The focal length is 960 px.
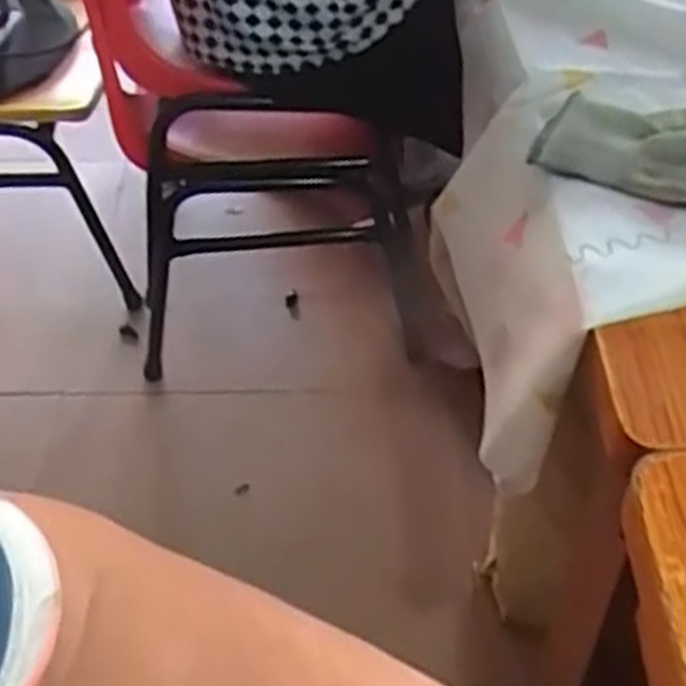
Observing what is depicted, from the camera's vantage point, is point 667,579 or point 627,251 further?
point 627,251

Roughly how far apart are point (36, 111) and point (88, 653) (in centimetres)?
91.3

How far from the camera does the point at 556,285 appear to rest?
1.779 feet

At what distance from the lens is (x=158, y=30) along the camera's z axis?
1.097 meters

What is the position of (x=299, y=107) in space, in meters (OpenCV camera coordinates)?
(-0.046, -0.244, 0.978)

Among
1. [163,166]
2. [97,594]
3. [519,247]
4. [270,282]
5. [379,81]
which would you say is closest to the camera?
[97,594]

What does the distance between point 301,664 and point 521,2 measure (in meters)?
0.571

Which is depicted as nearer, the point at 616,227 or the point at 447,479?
the point at 616,227

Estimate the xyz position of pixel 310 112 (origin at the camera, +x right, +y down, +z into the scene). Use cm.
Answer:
(-3.5, -24.1, 98.7)

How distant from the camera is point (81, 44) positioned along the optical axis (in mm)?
1108

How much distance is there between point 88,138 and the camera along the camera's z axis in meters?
1.419

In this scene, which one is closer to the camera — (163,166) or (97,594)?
(97,594)

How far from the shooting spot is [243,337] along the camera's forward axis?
1.362 m

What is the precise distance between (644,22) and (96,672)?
58.9 cm

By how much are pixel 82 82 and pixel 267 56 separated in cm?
29.8

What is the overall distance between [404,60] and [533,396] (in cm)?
50.1

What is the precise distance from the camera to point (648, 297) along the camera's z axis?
1.690 ft

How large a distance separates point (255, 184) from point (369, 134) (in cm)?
14.0

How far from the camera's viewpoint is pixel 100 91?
3.780 ft

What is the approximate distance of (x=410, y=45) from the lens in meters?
0.931

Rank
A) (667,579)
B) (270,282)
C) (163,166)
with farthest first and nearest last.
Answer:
(270,282) > (163,166) > (667,579)

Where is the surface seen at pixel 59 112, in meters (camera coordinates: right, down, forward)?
(-0.328, -0.266, 1.102)

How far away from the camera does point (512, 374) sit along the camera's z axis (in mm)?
573
